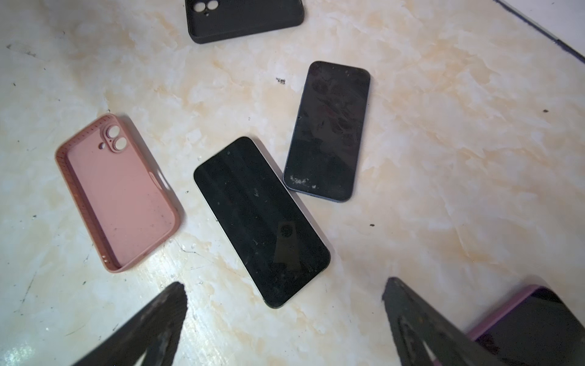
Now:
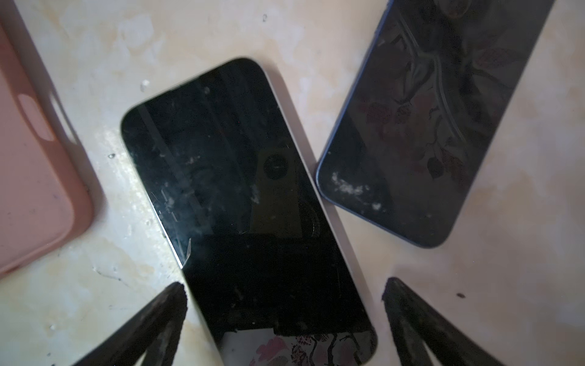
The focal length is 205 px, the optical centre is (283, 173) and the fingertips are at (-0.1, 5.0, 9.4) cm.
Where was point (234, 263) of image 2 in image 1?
[251, 227]
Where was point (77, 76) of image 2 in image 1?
[169, 160]
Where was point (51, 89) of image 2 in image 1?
[158, 168]
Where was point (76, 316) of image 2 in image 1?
[175, 276]
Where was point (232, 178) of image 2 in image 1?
[245, 187]
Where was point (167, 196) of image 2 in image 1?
[216, 201]
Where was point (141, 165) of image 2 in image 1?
[203, 190]
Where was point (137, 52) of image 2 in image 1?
[195, 144]
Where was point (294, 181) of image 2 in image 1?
[273, 183]
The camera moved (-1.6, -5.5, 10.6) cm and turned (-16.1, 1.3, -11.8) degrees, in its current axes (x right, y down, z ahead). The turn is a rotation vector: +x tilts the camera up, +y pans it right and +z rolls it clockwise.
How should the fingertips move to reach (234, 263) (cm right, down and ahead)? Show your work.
Match in image 1: (251, 227)
Lens distortion: small
Corrected for the turn = (251, 227) rotated by (16.1, -1.3, 11.8) degrees = (243, 161)
Shift in y = 161 − 263 = -102 px
Pixels from centre = 161 − 173 = -12 px
Depth = (focal length × move down − pixels from centre × move ahead) ÷ shift = (205 × (-5.5) − (-12) × 10.6) ÷ (-102) = (-1127.5 − (-127.2)) ÷ (-102) = -1000.3 ÷ (-102) = 9.8 cm
Right of the camera ≈ -2.4 cm
Down from the camera ≈ 4.0 cm
Offset = (right, down, depth) − fingertips = (-2.4, 4.0, 9.8) − (-0.1, 5.0, 9.4) = (-2.3, -1.0, 0.4) cm
Between the fingers? maybe
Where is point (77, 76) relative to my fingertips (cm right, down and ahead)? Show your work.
Match in image 1: (169, 160)
Lens distortion: small
Corrected for the turn = (169, 160) rotated by (16.1, -1.3, 11.8) degrees = (165, 73)
Shift in x = 165 − 77 = 88 px
Pixels from centre = 165 − 283 = -118 px
Depth = (focal length × move right − pixels from centre × move ahead) ÷ shift = (205 × (-1.6) − (-118) × 10.6) ÷ 88 = (-328 − (-1250.8)) ÷ 88 = 922.8 ÷ 88 = 10.5 cm
Right of the camera ≈ -10.6 cm
Down from the camera ≈ -4.7 cm
Offset = (right, down, depth) − fingertips = (-10.6, -4.7, 10.5) − (-0.1, 5.0, 9.4) = (-10.5, -9.7, 1.1) cm
Between the fingers? no
